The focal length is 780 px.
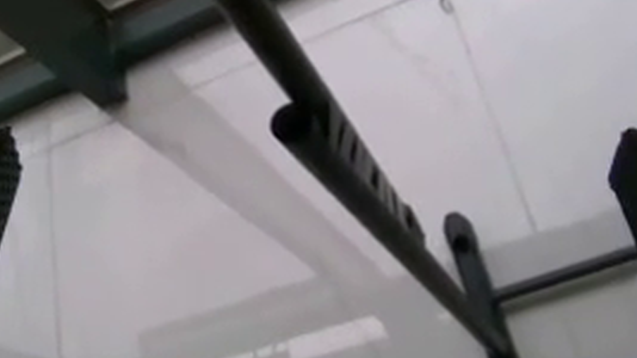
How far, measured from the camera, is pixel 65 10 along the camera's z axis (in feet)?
3.94

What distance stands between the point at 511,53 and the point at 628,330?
419mm

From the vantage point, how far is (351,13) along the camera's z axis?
4.176ft

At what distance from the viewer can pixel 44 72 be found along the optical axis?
4.291 ft

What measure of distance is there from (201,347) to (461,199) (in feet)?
1.44

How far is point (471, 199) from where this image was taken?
113.0cm

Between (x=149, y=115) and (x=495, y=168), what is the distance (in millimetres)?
568

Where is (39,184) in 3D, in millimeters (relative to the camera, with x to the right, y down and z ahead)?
(-484, 10, 1307)

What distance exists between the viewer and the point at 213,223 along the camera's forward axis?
3.981ft

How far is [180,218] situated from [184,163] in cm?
9.2

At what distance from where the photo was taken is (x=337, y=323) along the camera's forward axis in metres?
1.12

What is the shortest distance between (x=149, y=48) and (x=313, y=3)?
0.963 feet

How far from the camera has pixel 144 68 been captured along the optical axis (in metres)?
1.33

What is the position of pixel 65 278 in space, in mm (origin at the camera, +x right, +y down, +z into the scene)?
(-417, 162, 1247)

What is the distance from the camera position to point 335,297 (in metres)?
1.13

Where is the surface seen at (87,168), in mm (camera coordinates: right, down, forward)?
(-397, -18, 1299)

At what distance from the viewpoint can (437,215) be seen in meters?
1.13

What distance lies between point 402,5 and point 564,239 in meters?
0.44
